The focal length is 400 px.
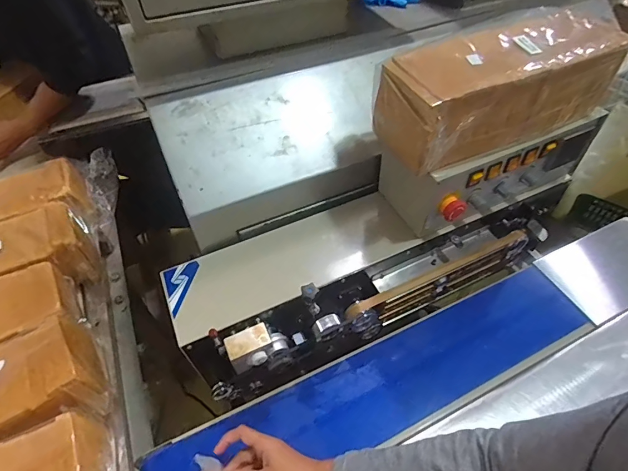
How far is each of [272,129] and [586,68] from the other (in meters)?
0.449

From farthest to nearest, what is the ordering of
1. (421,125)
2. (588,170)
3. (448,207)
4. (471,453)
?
1. (588,170)
2. (448,207)
3. (421,125)
4. (471,453)

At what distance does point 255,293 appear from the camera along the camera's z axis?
0.795 meters

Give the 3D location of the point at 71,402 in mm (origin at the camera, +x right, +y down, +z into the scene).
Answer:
(-346, 238, 589)

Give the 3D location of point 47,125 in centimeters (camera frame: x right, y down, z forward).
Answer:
(-68.3, -28.2, 104.5)

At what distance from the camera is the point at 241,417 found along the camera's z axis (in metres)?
0.607

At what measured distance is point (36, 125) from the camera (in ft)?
3.387

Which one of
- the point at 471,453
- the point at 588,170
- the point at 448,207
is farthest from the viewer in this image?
the point at 588,170

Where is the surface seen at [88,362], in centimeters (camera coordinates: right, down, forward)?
(-34.7, 19.7, 63.4)

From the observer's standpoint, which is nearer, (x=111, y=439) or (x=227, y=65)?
(x=111, y=439)

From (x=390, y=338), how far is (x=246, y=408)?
0.261m

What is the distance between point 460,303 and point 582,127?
34.6 cm

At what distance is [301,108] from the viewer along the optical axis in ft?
2.189

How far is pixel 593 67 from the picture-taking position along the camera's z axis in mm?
507

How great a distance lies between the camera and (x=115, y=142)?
52.35 inches

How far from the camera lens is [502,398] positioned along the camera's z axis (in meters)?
0.596

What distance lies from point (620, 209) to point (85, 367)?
192.5cm

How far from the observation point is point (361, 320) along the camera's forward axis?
25.11 inches

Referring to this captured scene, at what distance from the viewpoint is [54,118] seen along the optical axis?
1.048m

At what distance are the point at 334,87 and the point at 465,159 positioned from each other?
0.261 metres

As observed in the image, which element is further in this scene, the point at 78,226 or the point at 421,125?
the point at 78,226

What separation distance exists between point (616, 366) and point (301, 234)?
1.845ft
